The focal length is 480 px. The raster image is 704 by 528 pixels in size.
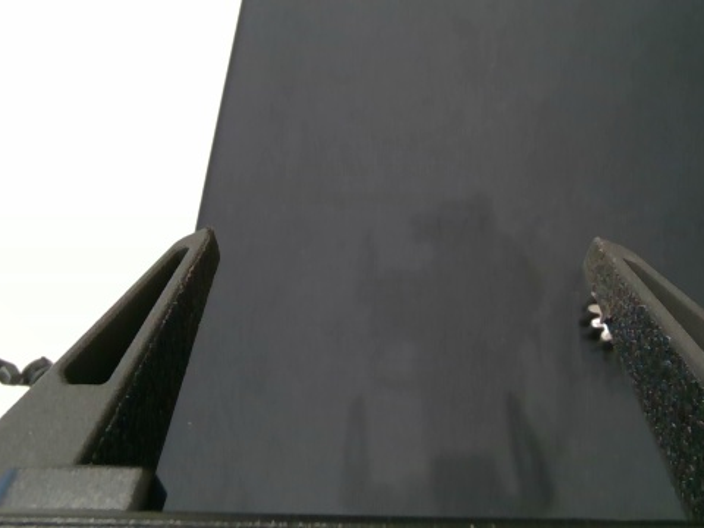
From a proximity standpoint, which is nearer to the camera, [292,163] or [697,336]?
[697,336]

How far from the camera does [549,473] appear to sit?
0.299m

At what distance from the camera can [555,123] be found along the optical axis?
38.2 centimetres

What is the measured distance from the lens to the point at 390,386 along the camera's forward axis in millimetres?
338

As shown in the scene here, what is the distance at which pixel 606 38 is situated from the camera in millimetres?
399

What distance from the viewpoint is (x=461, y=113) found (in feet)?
1.321

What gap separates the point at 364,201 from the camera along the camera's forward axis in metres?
0.392

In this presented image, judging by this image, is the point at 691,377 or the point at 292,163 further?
the point at 292,163

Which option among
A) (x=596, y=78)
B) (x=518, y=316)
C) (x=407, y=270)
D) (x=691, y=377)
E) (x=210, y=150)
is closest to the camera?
(x=691, y=377)

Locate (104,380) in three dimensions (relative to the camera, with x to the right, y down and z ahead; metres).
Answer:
(-0.044, 0.021, 0.085)

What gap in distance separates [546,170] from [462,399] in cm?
18.8

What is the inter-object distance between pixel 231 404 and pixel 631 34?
447 millimetres

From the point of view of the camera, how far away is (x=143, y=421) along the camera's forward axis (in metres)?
0.081

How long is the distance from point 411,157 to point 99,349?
343mm

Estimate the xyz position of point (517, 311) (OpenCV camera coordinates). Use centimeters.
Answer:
(11.8, 3.4, 33.7)

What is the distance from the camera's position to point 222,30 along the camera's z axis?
0.499 meters

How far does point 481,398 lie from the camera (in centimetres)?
32.2

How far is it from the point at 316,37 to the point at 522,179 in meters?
0.249

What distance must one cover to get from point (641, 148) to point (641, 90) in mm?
55

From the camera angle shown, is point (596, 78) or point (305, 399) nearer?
point (305, 399)

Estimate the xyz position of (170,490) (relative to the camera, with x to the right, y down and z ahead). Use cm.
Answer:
(-13.1, 16.5, 34.6)

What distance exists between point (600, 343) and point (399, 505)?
0.566ft

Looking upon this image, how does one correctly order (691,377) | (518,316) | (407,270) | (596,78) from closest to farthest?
(691,377) → (518,316) → (407,270) → (596,78)
